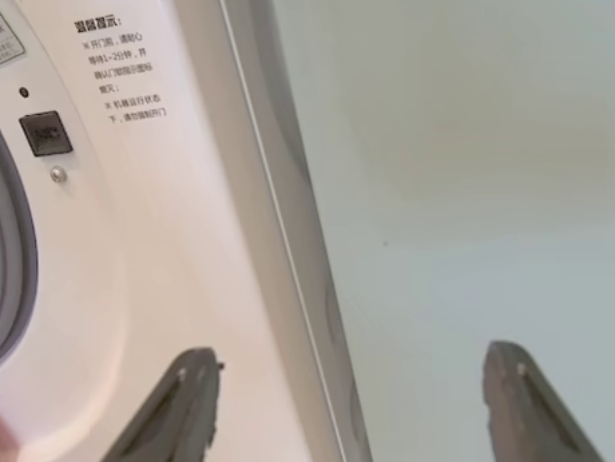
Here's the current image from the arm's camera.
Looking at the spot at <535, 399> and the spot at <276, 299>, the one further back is the spot at <276, 299>.
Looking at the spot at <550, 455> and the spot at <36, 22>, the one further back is the spot at <36, 22>.
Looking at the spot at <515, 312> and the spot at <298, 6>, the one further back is the spot at <515, 312>.
